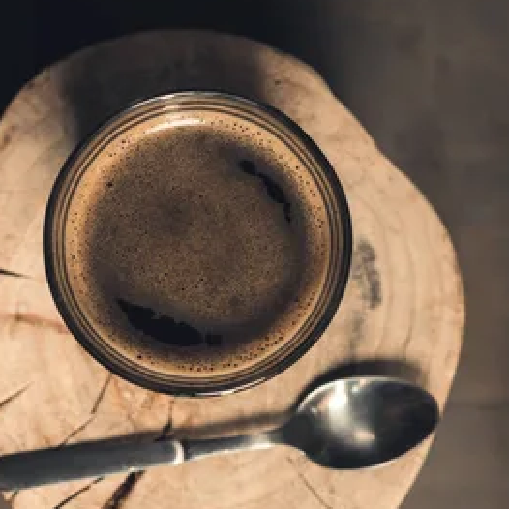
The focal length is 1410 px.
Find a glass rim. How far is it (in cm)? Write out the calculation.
Position in the image: (198, 380)
Endpoints: (43, 248), (349, 244)
Apparent size = √((349 - 43)² + (248 - 244)²) = 306 px
Physical size ≈ 8.2 cm
Depth = focal length × physical size / apparent size = 1410 × 8.2 / 306 = 37.8 cm
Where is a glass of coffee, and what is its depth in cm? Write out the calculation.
Position in the image: (196, 242)
Endpoints: (49, 281), (343, 204)
Apparent size = √((343 - 49)² + (281 - 204)²) = 304 px
Physical size ≈ 8.8 cm
Depth = focal length × physical size / apparent size = 1410 × 8.8 / 304 = 40.8 cm
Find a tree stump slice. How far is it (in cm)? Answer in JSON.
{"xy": [68, 397], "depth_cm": 39.9}
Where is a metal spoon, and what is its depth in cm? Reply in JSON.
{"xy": [310, 432], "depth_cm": 39.8}
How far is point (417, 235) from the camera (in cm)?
40.0
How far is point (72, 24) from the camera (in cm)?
47.0
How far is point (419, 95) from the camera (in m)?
0.466
